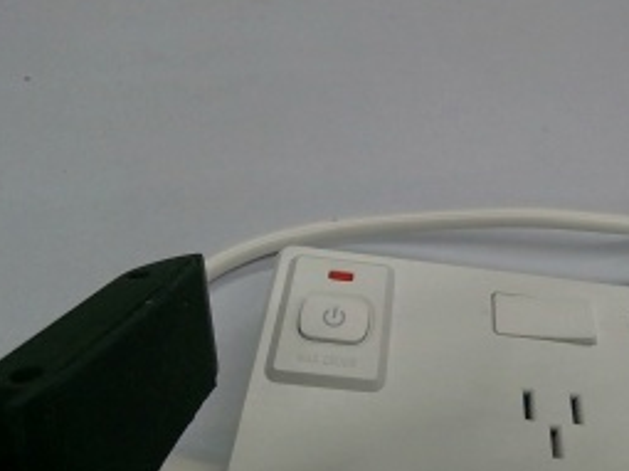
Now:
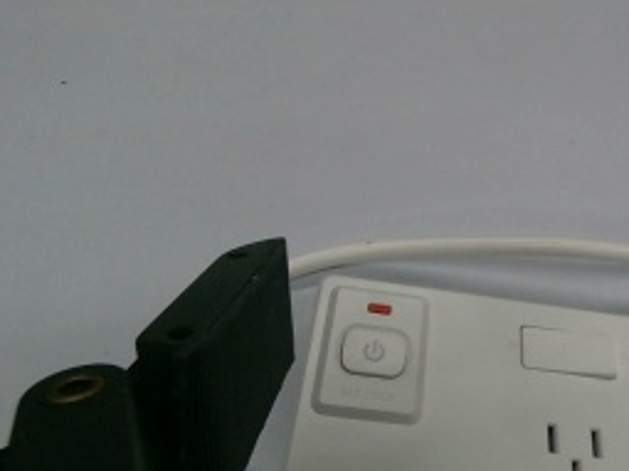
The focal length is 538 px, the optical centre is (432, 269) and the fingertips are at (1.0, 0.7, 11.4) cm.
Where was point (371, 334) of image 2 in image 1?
[331, 300]
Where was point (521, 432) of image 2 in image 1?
[495, 400]
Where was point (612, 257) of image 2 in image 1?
[590, 224]
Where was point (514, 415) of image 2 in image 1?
[486, 382]
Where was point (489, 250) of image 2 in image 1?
[460, 222]
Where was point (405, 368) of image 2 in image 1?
[368, 333]
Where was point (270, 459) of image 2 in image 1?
[214, 436]
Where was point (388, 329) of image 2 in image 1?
[350, 295]
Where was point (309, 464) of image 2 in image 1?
[259, 438]
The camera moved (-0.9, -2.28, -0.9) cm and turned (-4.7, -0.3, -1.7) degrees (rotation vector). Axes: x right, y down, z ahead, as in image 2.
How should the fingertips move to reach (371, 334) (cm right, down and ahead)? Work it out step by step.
Same point in image 1: (331, 300)
Lens distortion: small
Without the rotation = (331, 300) rotated by (4.7, 0.3, 1.7) degrees = (334, 253)
Parallax in y = 253 - 334 = -81 px
Pixels from centre = 253 - 269 = -16 px
Depth = (focal length × move down - pixels from centre × move ahead) / parallax = (538 × (-2.28) - (-16) × (-0.9)) / (-81) = (-1226.64 - 14.4) / (-81) = -1241.04 / (-81) = 15.3 cm
Right of the camera = (x - centre x) × depth / focal length = (371 - 432) × 15.3 / 538 = -1.7 cm
Down from the camera = (y - centre y) × depth / focal length = (334 - 269) × 15.3 / 538 = 1.8 cm
From the fingertips = (right, down, depth) - fingertips = (-1.7, 1.8, 15.3) - (1.0, 0.7, 11.4) = (-2.7, 1.1, 3.9) cm
Would closing now pinch that exact spot? no
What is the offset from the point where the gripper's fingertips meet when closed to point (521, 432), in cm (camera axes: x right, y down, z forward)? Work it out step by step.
Same point in image 1: (495, 400)
Lens distortion: small
Without the rotation = (495, 400) rotated by (4.7, 0.3, 1.7) degrees = (494, 356)
Parallax in y = 356 - 432 = -76 px
Pixels from centre = 356 - 269 = 87 px
Depth = (focal length × move down - pixels from centre × move ahead) / parallax = (538 × (-2.28) - 87 × (-0.9)) / (-76) = (-1226.64 - (-78.3)) / (-76) = -1148.34 / (-76) = 15.1 cm
Right of the camera = (x - centre x) × depth / focal length = (521 - 432) × 15.1 / 538 = 2.5 cm
Down from the camera = (y - centre y) × depth / focal length = (432 - 269) × 15.1 / 538 = 4.6 cm
From the fingertips = (right, down, depth) - fingertips = (2.5, 4.6, 15.1) - (1.0, 0.7, 11.4) = (1.5, 3.9, 3.7) cm
Would closing now pinch that exact spot? no
